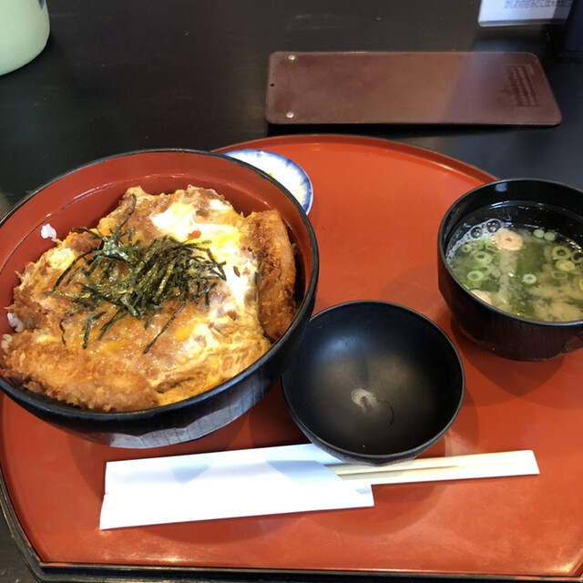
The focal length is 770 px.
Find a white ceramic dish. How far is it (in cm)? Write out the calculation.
Pixel: (280, 172)
Opposite edges: (231, 150), (312, 194)
Size in pixels = √((312 - 231)² + (194 - 150)²) = 92 px
Actual size ≈ 5.7 cm
Distance from the camera = focal length × actual size / size in pixels = 770 × 5.7 / 92 = 47.7 cm
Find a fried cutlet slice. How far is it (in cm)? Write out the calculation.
Pixel: (273, 272)
Opposite edges: (268, 210), (279, 336)
Size in pixels = √((279 - 268)² + (336 - 210)²) = 126 px
Actual size ≈ 6.0 cm
Distance from the camera = focal length × actual size / size in pixels = 770 × 6.0 / 126 = 36.7 cm
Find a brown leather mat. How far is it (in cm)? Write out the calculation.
Pixel: (407, 90)
Opposite edges: (268, 87), (552, 93)
Size in pixels = √((552 - 268)² + (93 - 87)²) = 284 px
Actual size ≈ 21.2 cm
Distance from the camera = focal length × actual size / size in pixels = 770 × 21.2 / 284 = 57.5 cm
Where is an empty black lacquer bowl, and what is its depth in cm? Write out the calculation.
Pixel: (374, 383)
Opposite edges: (281, 379), (464, 386)
Size in pixels = √((464 - 281)² + (386 - 379)²) = 183 px
Actual size ≈ 9.0 cm
Distance from the camera = focal length × actual size / size in pixels = 770 × 9.0 / 183 = 37.9 cm
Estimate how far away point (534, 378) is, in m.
0.388
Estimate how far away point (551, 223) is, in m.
0.408
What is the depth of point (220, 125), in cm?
57.6
